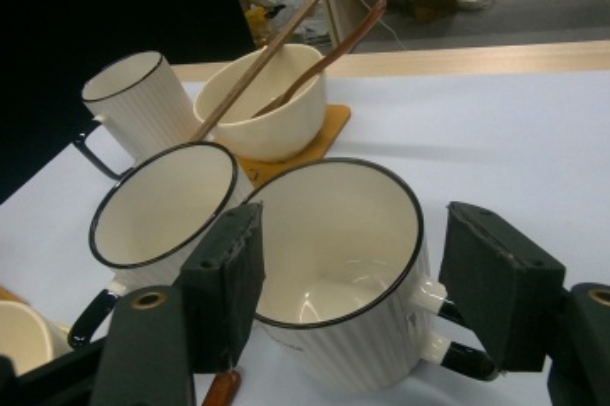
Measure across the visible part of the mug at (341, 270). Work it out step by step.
Real size: about 12.0 cm
Edge pixels: (294, 167), (394, 383)
Apparent size = sqrt((394 - 294)^2 + (383 - 167)^2) = 238 px
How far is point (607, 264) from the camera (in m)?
0.20
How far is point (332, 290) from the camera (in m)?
0.23
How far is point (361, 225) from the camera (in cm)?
20.7
